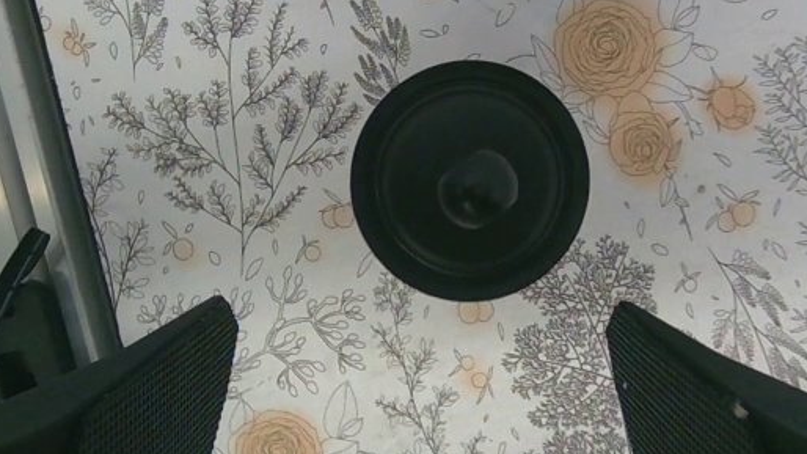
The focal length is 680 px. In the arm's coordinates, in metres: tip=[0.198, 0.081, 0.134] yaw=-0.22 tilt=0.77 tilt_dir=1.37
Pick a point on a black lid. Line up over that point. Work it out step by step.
Black lid: pixel (465, 214)
Going straight down, the gripper lands at: (427, 289)
Gap right in the picture ~ 0.010 m
Gap up in the picture ~ 0.021 m
Picture right, in the arm's axes = (cos(yaw), sin(yaw)) = (cos(-0.22), sin(-0.22)) = (0.976, -0.218)
Picture up, in the arm's axes = (-sin(yaw), cos(yaw)) = (0.218, 0.976)
Move = gap right * picture right + gap up * picture up = 0.010 * (0.976, -0.218) + 0.021 * (0.218, 0.976) = (0.014, 0.018) m
Goal = tip + move = (0.198, 0.081) + (0.014, 0.018) = (0.212, 0.099) m
Length of the move = sqrt(0.014**2 + 0.018**2) = 0.023 m
Already lined up (within 0.02 m)? 0.023 >= 0.02, so no
